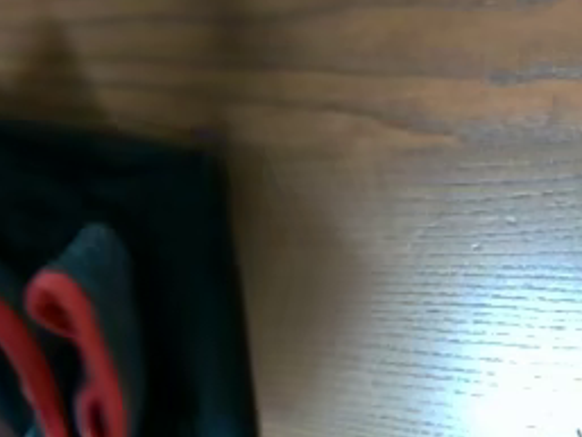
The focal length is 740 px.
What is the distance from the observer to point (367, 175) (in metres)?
0.286

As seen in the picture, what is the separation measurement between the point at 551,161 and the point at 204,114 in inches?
5.95

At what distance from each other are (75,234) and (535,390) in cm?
21.4

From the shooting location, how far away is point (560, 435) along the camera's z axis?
0.262 metres

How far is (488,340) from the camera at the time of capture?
271mm

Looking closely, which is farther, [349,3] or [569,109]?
[349,3]

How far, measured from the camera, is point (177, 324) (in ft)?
1.103

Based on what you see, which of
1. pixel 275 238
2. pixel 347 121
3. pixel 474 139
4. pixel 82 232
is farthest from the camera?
pixel 82 232

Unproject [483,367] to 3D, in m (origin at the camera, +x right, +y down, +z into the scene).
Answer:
(0.074, 0.057, 0.274)

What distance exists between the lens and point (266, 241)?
0.321 meters

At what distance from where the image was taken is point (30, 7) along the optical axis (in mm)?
370

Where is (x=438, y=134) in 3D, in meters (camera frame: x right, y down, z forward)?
(0.054, -0.031, 0.265)

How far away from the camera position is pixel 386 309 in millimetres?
294

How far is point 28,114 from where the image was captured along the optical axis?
38.8 cm

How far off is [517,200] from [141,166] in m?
0.169

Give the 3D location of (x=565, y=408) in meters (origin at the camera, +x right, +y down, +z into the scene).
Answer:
(0.101, 0.070, 0.259)

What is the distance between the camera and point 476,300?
270 mm

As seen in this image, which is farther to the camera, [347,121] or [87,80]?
[87,80]

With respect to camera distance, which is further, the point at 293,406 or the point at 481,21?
the point at 293,406

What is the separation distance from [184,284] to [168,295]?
1.1 centimetres

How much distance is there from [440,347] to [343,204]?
6.8cm

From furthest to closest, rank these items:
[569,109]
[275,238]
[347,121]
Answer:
[275,238] > [347,121] > [569,109]

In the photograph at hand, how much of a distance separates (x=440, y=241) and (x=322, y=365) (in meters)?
0.082
